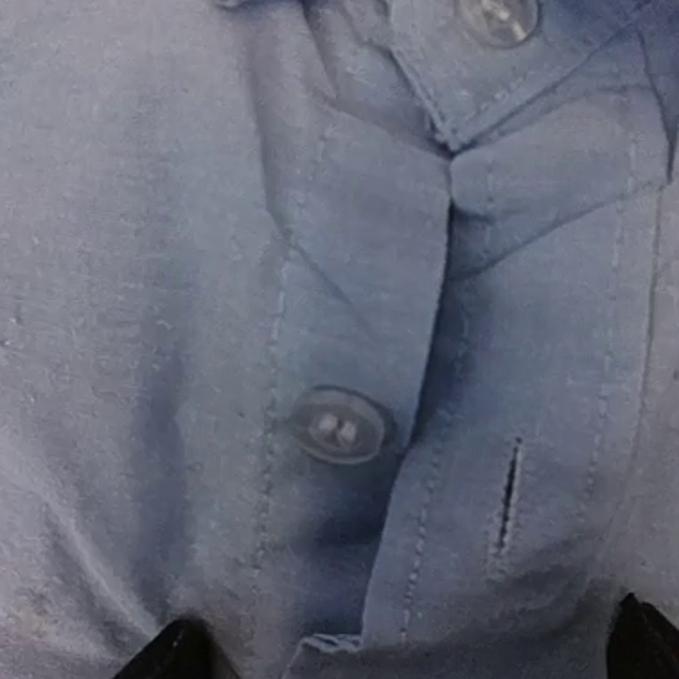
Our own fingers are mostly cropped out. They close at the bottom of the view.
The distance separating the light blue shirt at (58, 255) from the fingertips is 88mm.
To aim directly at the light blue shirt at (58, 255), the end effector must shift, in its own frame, up.
